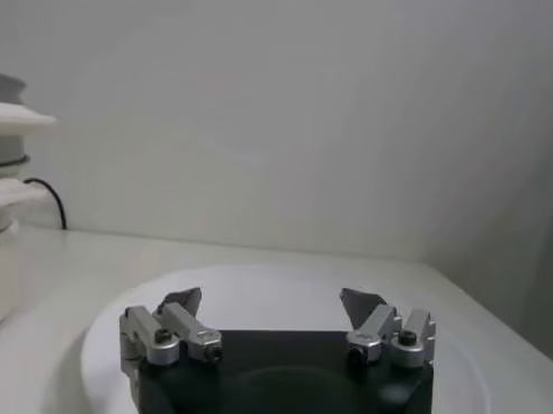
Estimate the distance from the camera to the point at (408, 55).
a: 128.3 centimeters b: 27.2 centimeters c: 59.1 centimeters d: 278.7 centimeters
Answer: c
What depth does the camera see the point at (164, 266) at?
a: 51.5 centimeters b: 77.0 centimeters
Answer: a
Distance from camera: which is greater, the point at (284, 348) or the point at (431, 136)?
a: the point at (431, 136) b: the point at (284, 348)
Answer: a
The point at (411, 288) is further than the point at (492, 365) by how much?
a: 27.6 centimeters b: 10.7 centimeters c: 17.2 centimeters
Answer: c
